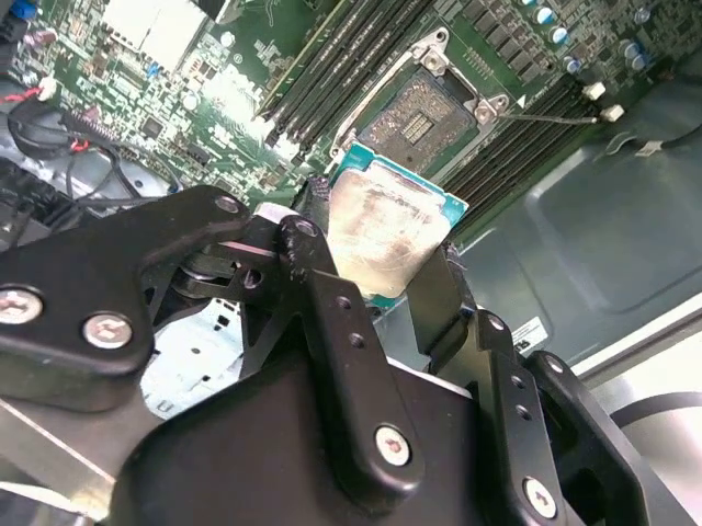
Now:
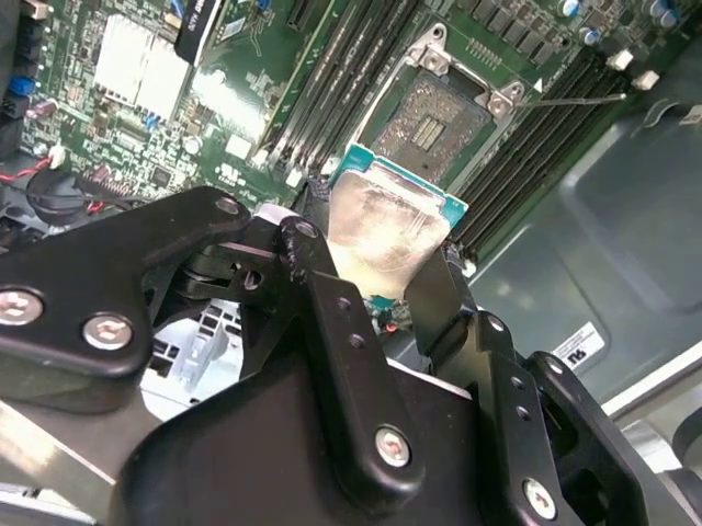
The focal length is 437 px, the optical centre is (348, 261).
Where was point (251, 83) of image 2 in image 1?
[259, 51]
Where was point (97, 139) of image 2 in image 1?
[92, 79]
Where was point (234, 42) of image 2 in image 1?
[250, 8]
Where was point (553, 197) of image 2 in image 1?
[519, 206]
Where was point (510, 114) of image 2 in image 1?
[493, 123]
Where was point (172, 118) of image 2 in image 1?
[175, 71]
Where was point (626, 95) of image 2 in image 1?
[596, 121]
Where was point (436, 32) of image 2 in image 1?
[439, 35]
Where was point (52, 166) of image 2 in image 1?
[40, 97]
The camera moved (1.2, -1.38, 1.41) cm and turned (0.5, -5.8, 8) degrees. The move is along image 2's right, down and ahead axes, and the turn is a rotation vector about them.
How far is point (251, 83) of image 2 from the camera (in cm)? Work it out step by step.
Same point in image 1: (259, 51)
Lens distortion: small
Corrected for the turn = (259, 51) rotated by (-0.5, 5.8, -8) degrees = (277, 71)
Shift in x = 277 - 251 = 26 px
Pixels from centre = 277 - 348 = -71 px
Depth = (focal length * move right - pixels from centre * move ahead) / shift = (437 * 1.2 - (-71) * 1.41) / 26 = (524.4 - (-100.11)) / 26 = 624.51 / 26 = 24.0 cm
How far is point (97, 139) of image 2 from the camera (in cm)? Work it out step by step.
Same point in image 1: (92, 79)
Lens distortion: small
Corrected for the turn = (92, 79) rotated by (-0.5, 5.8, -8) degrees = (128, 125)
Shift in x = 128 - 97 = 31 px
Pixels from centre = 128 - 348 = -220 px
Depth = (focal length * move right - pixels from centre * move ahead) / shift = (437 * 1.2 - (-220) * 1.41) / 31 = (524.4 - (-310.2)) / 31 = 834.6 / 31 = 26.9 cm
